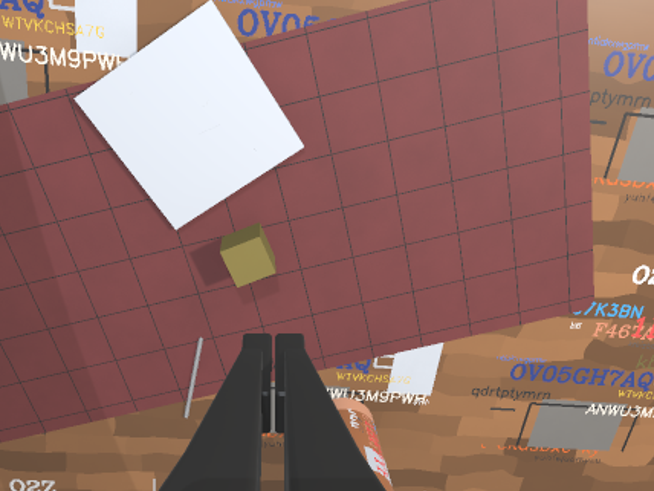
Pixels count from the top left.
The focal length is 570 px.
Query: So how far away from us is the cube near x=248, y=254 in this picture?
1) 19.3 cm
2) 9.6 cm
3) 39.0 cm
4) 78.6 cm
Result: 3) 39.0 cm
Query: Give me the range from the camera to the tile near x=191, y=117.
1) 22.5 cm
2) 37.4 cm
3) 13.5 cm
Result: 2) 37.4 cm
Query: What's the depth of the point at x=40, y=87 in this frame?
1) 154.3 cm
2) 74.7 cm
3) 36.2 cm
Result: 3) 36.2 cm
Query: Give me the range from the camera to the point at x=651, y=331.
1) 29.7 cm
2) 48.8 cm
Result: 2) 48.8 cm
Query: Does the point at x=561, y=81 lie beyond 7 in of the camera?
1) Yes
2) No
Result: 1) Yes
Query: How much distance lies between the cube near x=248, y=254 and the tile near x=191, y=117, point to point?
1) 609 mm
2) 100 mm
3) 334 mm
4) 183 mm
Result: 2) 100 mm
